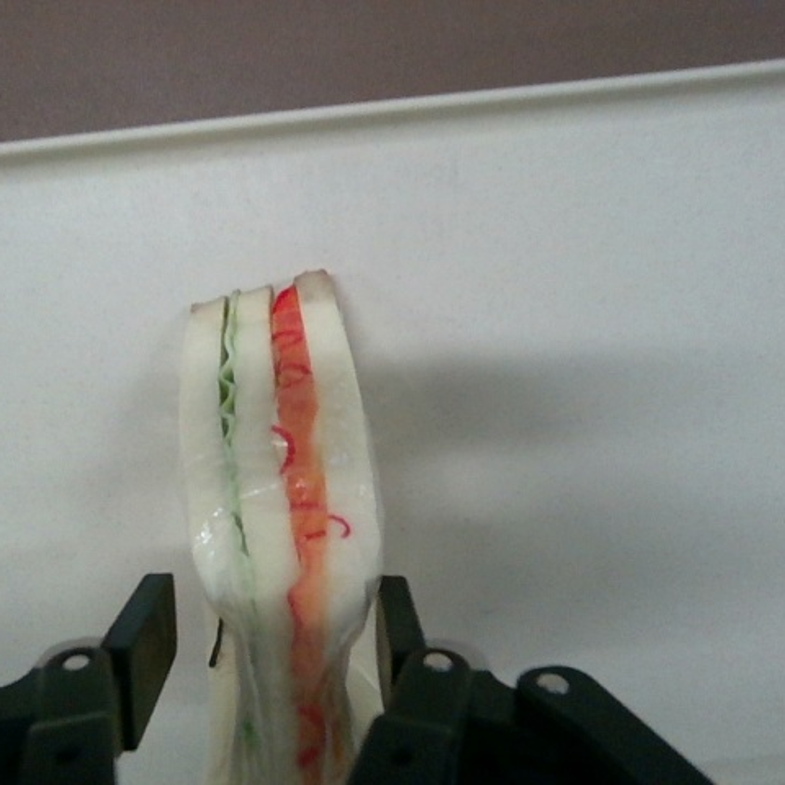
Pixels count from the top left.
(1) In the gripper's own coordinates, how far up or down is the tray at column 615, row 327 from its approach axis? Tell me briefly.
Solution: Shift 0.068 m up.
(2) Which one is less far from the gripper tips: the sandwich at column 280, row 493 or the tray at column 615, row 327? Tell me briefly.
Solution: Nearer: the sandwich
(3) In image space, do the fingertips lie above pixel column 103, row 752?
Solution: Yes.
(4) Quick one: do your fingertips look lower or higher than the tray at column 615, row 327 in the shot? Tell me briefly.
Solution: In the shot, the fingertips appear lower than the tray at column 615, row 327.
